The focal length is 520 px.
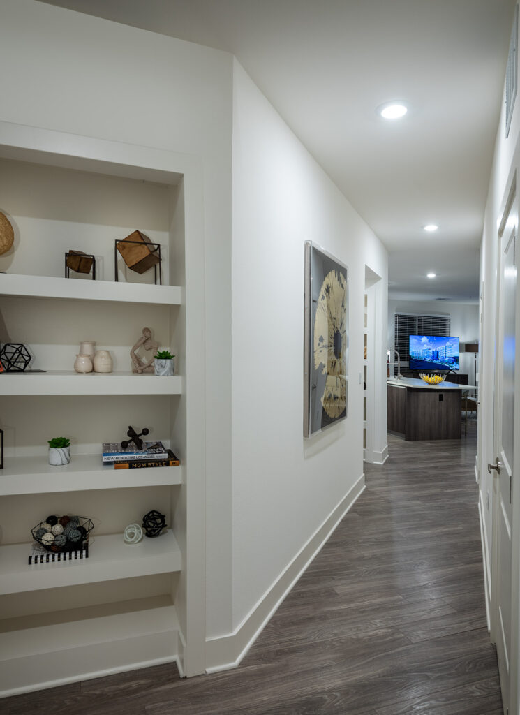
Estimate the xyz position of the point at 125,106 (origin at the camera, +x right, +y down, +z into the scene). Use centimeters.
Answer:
(-53, -98, 202)

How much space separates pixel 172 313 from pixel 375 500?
3193 millimetres

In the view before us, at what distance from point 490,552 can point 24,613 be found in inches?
99.0

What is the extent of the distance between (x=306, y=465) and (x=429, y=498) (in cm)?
221

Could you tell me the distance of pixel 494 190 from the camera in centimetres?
312

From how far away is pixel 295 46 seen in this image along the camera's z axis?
212cm

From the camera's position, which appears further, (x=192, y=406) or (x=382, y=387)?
(x=382, y=387)

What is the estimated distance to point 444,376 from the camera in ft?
43.2

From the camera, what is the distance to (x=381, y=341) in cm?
628

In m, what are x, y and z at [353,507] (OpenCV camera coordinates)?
(0.83, 1.32, 4.57)

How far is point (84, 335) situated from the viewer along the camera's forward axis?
227cm

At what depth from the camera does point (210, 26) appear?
200 cm

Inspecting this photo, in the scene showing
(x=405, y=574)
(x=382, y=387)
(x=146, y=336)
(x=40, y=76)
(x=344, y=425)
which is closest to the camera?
(x=40, y=76)

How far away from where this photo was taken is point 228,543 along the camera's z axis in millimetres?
2215

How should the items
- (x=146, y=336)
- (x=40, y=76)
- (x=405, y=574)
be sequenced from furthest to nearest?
(x=405, y=574) > (x=146, y=336) > (x=40, y=76)

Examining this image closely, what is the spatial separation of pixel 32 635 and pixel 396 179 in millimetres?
3528

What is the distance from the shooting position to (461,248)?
20.8 ft

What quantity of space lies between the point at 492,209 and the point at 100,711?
3372mm

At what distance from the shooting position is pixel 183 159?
2.09 metres

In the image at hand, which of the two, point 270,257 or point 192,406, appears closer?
point 192,406

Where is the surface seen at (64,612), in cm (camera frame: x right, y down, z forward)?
(-86, 112, 228)

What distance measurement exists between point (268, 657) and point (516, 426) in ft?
5.00

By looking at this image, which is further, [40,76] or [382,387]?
[382,387]
